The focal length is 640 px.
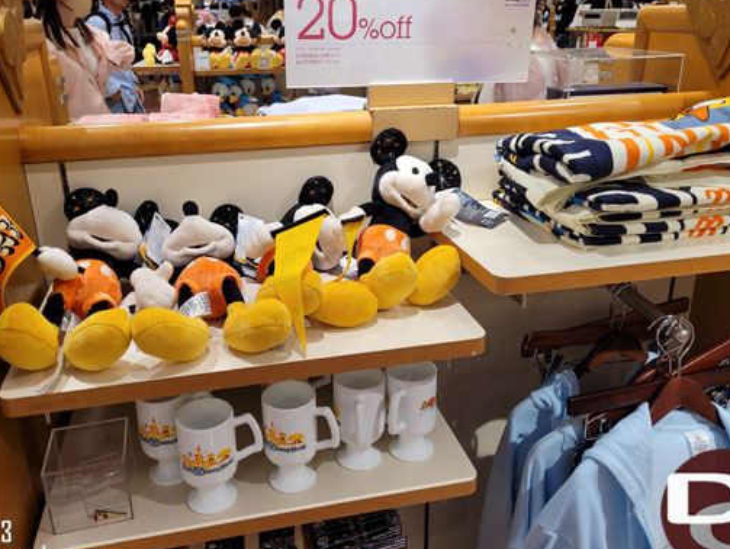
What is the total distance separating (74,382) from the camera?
817 millimetres

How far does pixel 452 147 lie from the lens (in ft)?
3.93

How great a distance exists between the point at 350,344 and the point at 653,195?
1.64ft

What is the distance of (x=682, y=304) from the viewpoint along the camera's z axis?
132 centimetres

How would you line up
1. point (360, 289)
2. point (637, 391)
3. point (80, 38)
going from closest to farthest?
1. point (360, 289)
2. point (637, 391)
3. point (80, 38)

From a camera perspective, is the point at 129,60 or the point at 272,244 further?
the point at 129,60

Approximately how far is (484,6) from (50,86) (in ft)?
2.73

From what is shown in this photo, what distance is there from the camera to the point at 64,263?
0.91 m

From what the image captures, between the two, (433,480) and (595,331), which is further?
(595,331)

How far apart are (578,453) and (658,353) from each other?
1.00ft

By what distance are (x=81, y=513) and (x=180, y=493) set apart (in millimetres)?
144

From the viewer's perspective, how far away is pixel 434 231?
41.4 inches

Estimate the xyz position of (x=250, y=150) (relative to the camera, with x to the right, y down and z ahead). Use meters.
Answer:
(-0.20, -0.22, 1.10)

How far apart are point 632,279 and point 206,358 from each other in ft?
2.06

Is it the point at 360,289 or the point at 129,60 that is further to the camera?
the point at 129,60

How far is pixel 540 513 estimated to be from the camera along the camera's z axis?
40.5 inches

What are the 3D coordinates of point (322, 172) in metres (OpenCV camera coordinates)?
(-0.08, -0.19, 1.15)

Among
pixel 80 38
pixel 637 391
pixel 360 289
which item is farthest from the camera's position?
pixel 80 38

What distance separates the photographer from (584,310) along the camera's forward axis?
148 cm

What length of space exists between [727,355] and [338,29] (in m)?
0.88

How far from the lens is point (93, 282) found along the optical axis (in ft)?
3.11

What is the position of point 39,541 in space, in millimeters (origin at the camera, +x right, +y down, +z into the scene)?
(-473, 387, 924)

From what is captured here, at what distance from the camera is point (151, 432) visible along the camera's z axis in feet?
3.20
